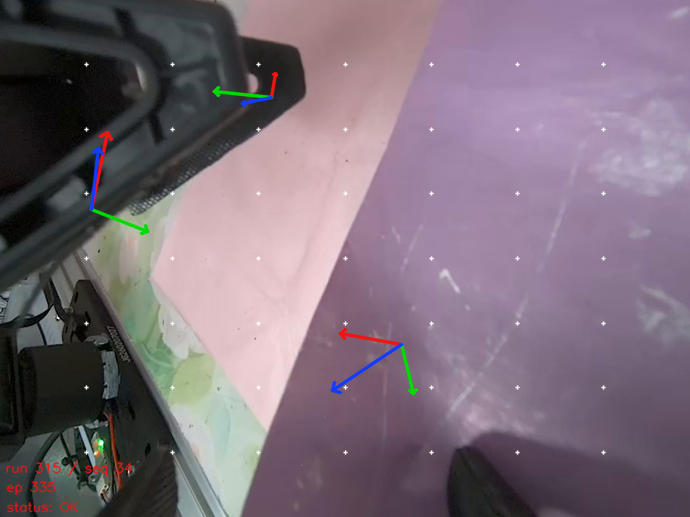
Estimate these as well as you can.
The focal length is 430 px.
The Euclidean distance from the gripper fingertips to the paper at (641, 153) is 8.4cm.
